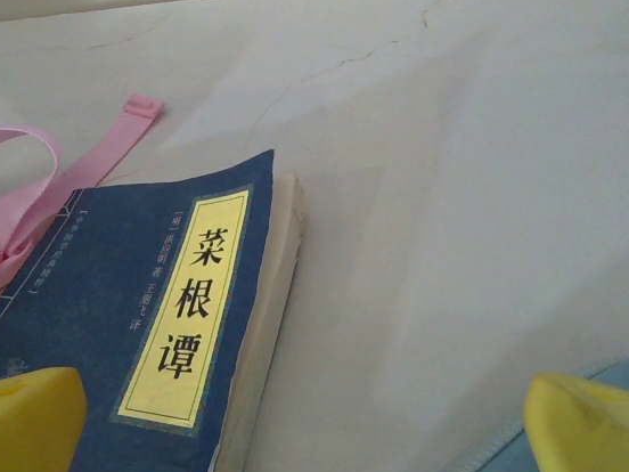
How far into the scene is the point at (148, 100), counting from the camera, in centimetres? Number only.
28.4
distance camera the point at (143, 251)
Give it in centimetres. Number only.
19.4
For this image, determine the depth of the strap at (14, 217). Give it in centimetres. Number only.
21.3
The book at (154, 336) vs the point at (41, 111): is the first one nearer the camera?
yes
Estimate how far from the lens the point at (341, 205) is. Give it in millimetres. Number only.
212
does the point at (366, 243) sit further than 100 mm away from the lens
yes
